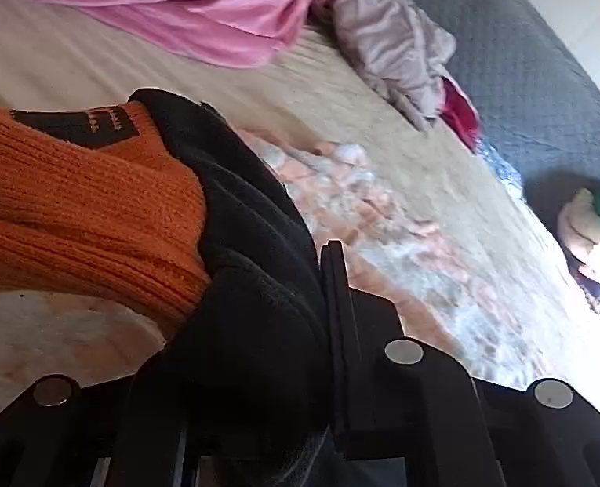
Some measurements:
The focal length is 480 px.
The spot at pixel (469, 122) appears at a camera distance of 1.626 metres.
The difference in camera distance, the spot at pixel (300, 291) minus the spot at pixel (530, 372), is -0.537 metres.
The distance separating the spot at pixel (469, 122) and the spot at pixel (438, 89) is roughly 0.522 metres.
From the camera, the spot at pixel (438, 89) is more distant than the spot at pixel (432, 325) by 0.734 metres.
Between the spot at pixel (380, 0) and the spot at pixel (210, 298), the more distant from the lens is the spot at pixel (380, 0).
